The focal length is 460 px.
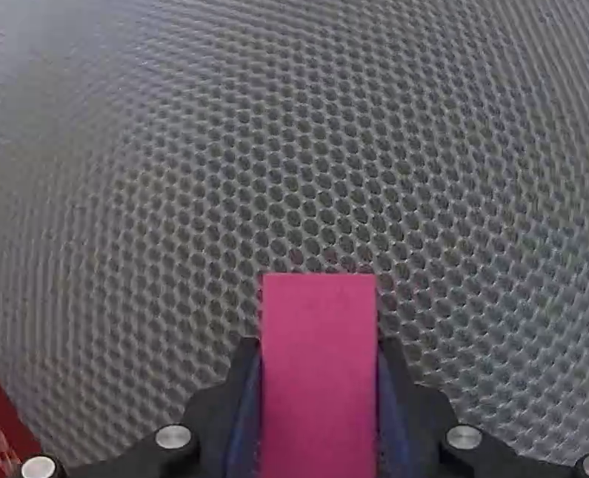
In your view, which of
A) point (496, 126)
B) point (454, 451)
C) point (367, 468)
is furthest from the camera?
point (496, 126)

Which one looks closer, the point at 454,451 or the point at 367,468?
the point at 454,451

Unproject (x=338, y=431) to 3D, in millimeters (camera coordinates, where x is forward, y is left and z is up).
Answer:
(112, -11, -51)

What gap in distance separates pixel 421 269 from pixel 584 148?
0.078 meters

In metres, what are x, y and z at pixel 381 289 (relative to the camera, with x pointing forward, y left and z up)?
(0.147, -0.029, -0.017)

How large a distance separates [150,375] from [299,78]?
0.420 ft

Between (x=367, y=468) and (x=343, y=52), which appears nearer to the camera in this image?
(x=367, y=468)

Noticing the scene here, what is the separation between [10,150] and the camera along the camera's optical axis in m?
0.206

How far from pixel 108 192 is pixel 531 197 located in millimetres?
167

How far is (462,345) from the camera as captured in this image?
138 millimetres

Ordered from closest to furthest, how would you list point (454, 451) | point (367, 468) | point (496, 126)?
point (454, 451), point (367, 468), point (496, 126)

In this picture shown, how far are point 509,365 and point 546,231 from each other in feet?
0.155

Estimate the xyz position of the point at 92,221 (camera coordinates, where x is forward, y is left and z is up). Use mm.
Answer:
(180, 86, 7)

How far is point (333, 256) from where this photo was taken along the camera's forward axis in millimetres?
154

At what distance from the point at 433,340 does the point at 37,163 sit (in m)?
0.195

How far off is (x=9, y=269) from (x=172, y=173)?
0.326 feet

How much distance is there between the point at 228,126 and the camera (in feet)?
0.576

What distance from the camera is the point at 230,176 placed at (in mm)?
171

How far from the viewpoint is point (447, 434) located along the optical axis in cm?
7.7

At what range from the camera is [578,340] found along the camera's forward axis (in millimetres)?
128

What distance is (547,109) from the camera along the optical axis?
0.147 m

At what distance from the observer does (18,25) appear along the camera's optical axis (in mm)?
232
